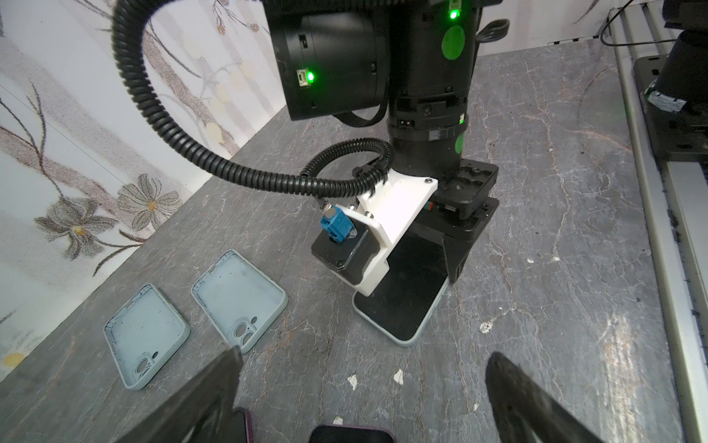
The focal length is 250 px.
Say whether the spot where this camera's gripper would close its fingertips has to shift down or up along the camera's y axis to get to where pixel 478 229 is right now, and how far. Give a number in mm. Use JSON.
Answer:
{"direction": "up", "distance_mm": 43}

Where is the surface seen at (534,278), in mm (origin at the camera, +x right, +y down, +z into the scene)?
(155, 51, 224)

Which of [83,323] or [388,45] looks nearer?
[388,45]

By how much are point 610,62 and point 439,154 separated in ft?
1.403

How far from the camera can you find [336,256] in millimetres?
148

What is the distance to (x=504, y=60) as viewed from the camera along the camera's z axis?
0.483 metres

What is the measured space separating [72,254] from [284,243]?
1.333 ft

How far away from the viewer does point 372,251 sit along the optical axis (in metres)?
0.156

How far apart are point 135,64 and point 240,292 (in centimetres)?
27.4

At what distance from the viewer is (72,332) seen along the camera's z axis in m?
0.378

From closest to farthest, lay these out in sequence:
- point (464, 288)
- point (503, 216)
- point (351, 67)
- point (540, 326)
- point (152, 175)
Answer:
point (351, 67)
point (540, 326)
point (464, 288)
point (503, 216)
point (152, 175)

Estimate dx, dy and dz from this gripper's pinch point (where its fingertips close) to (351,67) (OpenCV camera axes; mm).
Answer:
(-5, -127, 40)

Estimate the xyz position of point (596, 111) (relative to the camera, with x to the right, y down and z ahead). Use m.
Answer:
(0.310, -0.133, 0.328)

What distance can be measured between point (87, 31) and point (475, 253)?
693 mm

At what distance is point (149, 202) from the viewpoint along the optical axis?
51.3 centimetres

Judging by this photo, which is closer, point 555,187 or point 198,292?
point 555,187

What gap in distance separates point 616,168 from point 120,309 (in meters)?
0.659

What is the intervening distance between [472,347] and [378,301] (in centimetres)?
8.8

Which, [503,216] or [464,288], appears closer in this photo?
[464,288]

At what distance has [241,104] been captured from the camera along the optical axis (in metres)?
0.654

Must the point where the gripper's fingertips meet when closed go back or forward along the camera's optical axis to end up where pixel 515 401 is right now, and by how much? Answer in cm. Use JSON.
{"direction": "back", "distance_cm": 2.0}

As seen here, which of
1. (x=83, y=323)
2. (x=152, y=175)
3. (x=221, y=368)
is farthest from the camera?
(x=152, y=175)

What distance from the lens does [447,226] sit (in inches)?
7.13

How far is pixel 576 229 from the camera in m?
0.240

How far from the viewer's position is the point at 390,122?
180mm

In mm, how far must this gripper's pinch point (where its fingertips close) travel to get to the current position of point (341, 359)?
157

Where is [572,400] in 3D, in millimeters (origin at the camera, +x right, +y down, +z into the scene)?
(144, 117, 169)
